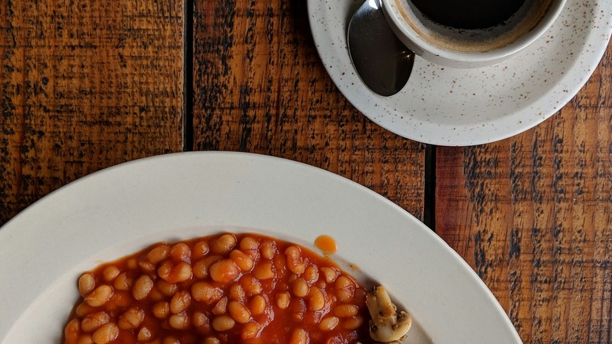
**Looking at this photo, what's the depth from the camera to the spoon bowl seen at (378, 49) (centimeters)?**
Approx. 38.4 centimeters.

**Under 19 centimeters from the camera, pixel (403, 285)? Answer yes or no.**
No.

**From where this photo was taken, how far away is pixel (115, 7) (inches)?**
Approx. 16.3 inches.

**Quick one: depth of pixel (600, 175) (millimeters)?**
Approx. 422 millimeters.

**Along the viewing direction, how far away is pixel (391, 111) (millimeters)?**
Approx. 388 millimeters.

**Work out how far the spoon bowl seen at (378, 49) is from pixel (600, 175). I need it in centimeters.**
Approx. 13.8 centimeters.

